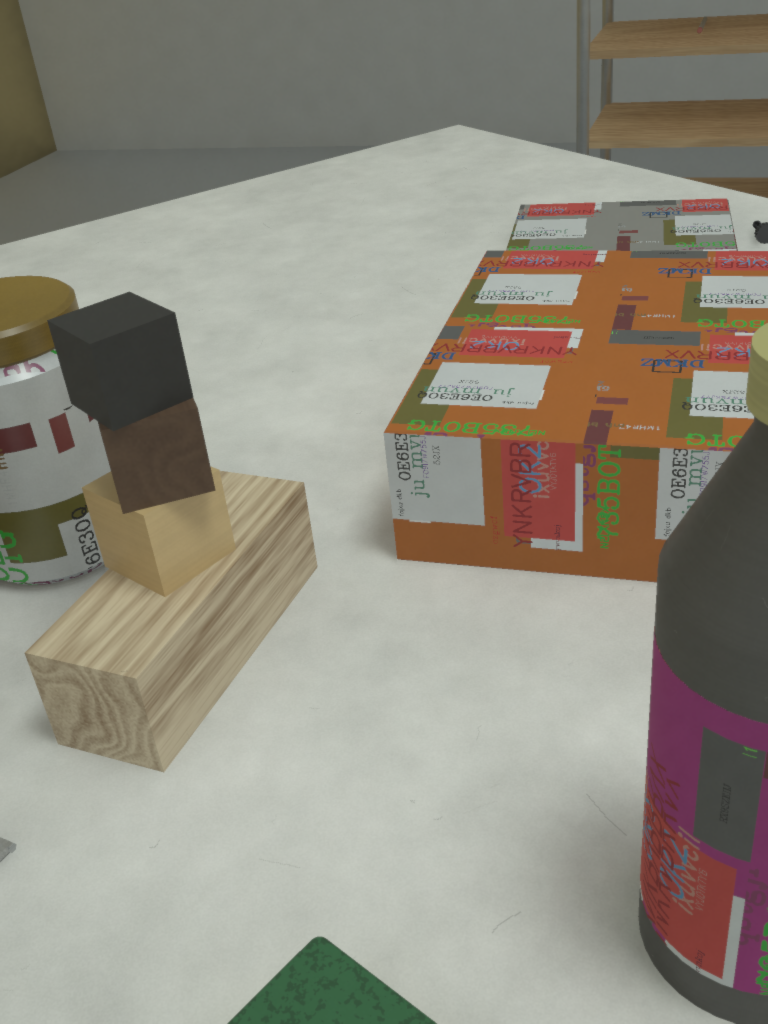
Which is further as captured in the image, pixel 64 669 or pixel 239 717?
pixel 239 717

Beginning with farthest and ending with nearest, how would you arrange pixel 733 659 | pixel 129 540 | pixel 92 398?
pixel 129 540, pixel 92 398, pixel 733 659

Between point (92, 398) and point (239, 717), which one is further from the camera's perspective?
point (239, 717)

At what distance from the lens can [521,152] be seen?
101.8 centimetres

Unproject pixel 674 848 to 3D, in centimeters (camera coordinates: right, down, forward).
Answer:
(7.2, 8.4, 26.1)

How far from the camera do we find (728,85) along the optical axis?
3094 millimetres

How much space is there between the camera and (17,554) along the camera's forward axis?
0.464 metres

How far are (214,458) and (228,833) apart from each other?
25.8 centimetres

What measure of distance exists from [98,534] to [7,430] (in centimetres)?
7.1

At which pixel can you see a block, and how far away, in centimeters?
[176,645], 37.1 centimeters

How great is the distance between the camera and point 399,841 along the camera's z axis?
0.339 metres

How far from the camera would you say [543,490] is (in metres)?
0.428

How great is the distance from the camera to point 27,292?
1.483 feet

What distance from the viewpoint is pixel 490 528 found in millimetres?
446

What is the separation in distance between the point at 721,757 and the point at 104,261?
0.745 m

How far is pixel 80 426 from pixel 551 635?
21.6cm

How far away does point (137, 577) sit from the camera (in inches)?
15.51

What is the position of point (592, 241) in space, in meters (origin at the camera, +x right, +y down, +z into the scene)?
(0.149, -0.193, 0.752)
